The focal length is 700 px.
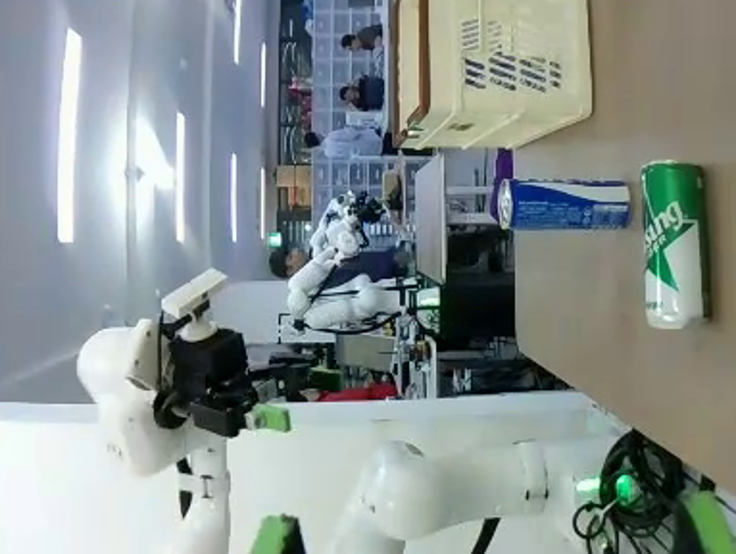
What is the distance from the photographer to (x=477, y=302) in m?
2.844

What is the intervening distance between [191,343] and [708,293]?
0.529 m

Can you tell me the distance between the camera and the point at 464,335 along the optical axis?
2881 millimetres

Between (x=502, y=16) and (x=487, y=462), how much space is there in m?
0.588

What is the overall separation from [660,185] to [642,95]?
0.717ft

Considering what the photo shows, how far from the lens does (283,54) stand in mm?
5733

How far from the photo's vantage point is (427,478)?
0.877 metres

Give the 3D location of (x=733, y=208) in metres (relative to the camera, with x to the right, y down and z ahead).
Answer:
(0.313, -0.062, 0.546)

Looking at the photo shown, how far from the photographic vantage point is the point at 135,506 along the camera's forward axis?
58.17 inches

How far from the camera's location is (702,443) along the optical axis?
2.002 feet

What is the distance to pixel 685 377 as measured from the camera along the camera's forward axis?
657 mm

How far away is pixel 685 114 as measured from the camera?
25.18 inches

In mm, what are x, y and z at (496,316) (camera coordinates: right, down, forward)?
(533, 162, 2867)

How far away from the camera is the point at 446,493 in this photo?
0.889 meters

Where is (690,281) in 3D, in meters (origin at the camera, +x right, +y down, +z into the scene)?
(0.276, 0.002, 0.556)

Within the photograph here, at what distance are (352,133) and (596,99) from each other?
484.2 centimetres
